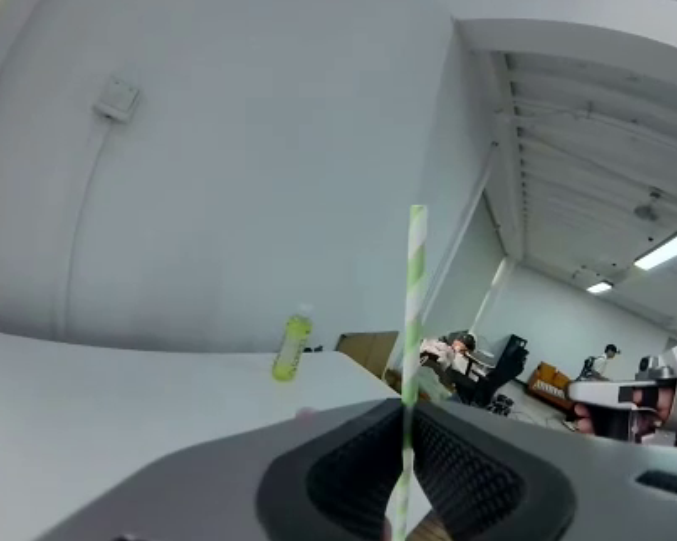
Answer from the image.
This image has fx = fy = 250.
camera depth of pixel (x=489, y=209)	2.777 m
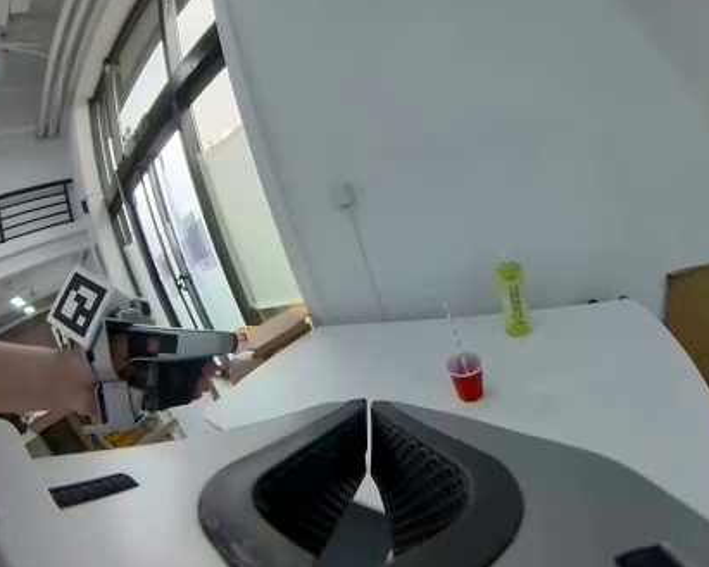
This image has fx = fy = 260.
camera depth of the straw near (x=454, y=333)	0.686 m
